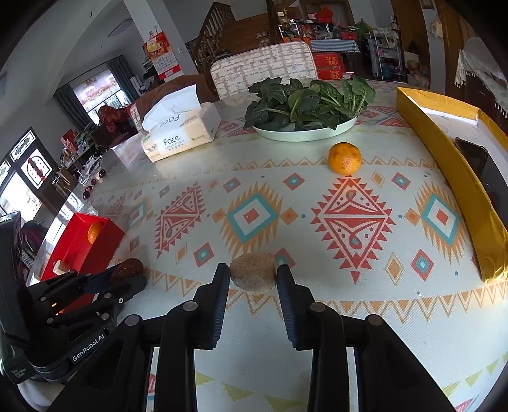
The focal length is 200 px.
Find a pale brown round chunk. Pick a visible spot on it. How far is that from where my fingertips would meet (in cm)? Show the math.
Where the fingertips would meet: at (252, 272), depth ~ 12.9 cm
Pale brown round chunk: at (253, 275), depth ~ 11.6 cm
Forward = object depth - fingertip depth = 11.6 - 12.9 = -1.3 cm
Right of the fingertips ~ 0.1 cm
Down from the fingertips ~ -0.2 cm
Straight-line distance = sqrt(forward**2 + right**2 + down**2) = sqrt((-1.3)**2 + 0.1**2 + (-0.2)**2) = 1.3 cm
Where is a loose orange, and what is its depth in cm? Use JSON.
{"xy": [344, 157], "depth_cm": 15.7}
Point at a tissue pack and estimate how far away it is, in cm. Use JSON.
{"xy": [181, 133], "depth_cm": 29.4}
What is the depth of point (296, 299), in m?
0.08
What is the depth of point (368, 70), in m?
2.33
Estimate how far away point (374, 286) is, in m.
0.11
